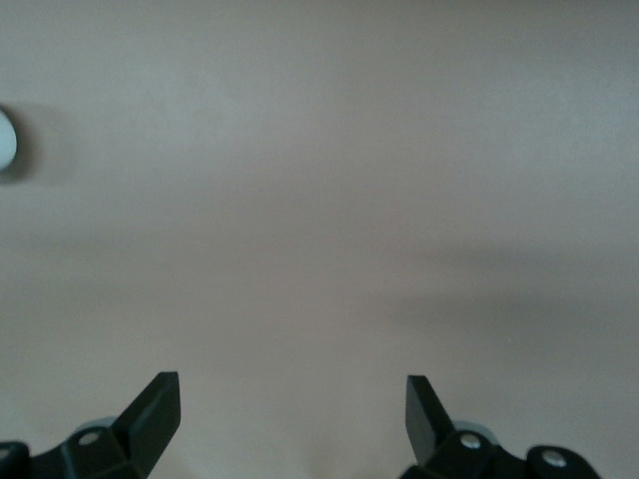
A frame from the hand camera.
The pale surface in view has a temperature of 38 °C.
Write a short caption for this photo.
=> Open gripper over a bare surface
What distance is the spot at pixel <166, 383> from the camera at? Round it.
=> about 5 inches
What depth does the camera see the table near <293, 419> at? Round it.
=> about 25 inches
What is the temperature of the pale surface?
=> 38 °C
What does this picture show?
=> Two black gripper fingers reach in from the bottom over a plain, pale grey surface, with part of a rounded whitish object at the left edge.
